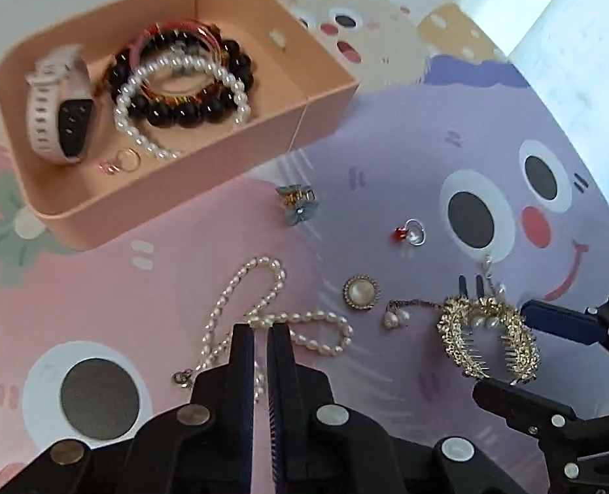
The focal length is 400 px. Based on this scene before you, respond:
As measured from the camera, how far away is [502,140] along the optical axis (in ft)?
0.96

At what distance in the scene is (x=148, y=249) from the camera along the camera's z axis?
198mm

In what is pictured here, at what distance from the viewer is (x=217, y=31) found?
0.795ft

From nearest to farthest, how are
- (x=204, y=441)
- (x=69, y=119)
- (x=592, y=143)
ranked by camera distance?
(x=204, y=441) → (x=69, y=119) → (x=592, y=143)

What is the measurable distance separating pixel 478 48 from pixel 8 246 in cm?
41.8

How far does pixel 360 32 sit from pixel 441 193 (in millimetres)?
149

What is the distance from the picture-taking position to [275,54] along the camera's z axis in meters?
0.25

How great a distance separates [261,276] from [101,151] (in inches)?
4.59

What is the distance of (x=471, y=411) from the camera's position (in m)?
0.21

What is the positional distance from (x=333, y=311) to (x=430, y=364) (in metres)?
0.07

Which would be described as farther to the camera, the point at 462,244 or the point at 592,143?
the point at 592,143

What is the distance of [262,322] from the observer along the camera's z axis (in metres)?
0.20

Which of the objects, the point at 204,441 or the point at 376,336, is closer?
the point at 204,441

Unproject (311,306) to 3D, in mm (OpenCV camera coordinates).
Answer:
(4, 31, 210)

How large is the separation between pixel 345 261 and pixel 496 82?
24.4 cm

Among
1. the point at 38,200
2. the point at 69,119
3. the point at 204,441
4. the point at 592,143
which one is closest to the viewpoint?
the point at 204,441

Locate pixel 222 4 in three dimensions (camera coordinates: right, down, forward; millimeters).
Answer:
(-53, -170, 242)

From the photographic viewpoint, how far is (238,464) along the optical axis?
65mm

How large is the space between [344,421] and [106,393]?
0.476 ft

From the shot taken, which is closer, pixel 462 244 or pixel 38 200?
pixel 38 200

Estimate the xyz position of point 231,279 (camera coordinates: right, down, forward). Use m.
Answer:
(-0.037, 0.017, 0.204)

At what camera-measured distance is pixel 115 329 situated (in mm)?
180

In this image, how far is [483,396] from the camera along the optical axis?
17.8 centimetres
